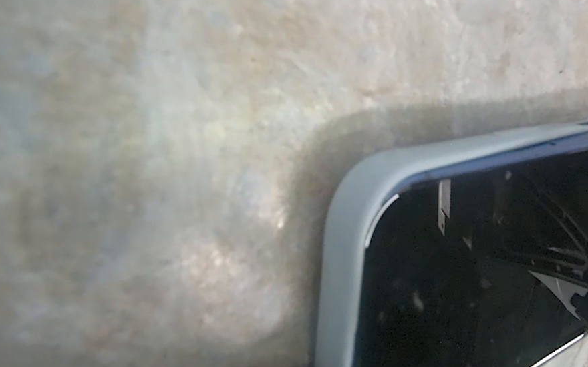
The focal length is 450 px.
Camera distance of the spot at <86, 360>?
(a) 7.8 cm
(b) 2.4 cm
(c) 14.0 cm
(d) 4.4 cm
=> a
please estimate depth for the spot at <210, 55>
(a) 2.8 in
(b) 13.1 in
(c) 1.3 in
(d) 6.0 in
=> a
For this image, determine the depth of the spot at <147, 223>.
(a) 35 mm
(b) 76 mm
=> b
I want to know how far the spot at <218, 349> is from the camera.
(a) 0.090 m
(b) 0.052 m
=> a
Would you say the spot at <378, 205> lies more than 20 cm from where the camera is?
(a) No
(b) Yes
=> a
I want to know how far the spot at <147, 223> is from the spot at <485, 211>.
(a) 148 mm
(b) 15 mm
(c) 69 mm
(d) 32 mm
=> c
